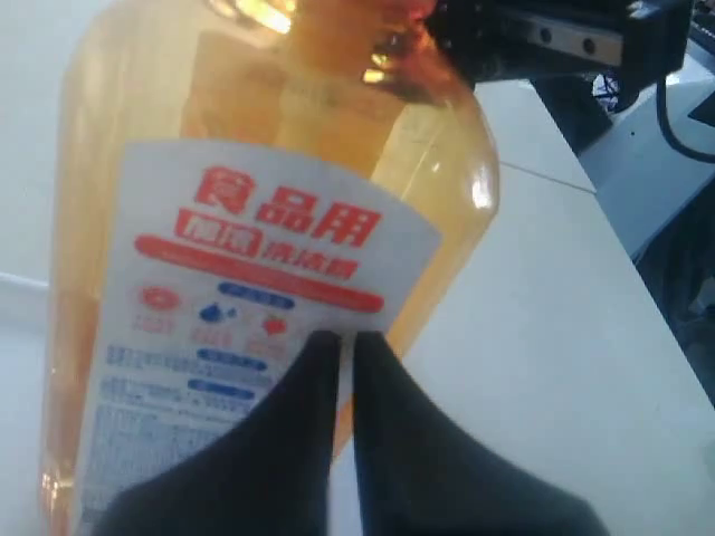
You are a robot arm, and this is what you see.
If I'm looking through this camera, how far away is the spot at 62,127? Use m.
approx. 0.399 meters
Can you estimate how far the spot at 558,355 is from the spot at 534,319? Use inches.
approx. 1.3 inches
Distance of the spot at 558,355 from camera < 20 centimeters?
no
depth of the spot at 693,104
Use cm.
approx. 101.8 centimeters
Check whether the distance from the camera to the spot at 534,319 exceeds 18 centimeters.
yes
